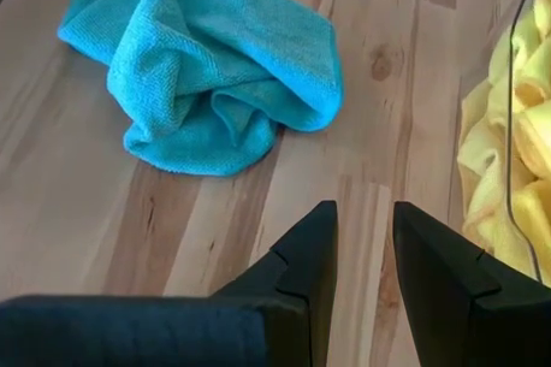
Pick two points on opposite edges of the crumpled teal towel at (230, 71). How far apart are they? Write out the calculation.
Actual span: about 18.0 cm
Opposite edges: (72, 46), (342, 90)
Apparent span = sqrt((342 - 72)^2 + (90 - 46)^2) = 274 px
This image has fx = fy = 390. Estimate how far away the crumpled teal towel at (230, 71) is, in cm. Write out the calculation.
Depth = focal length * actual span / apparent span = 390 * 18.0 / 274 = 25.6 cm
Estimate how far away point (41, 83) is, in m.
0.260
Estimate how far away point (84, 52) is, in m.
0.255
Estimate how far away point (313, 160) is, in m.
0.287
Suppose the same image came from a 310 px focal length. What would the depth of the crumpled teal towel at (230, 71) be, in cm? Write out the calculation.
Depth = focal length * actual span / apparent span = 310 * 18.0 / 274 = 20.4 cm
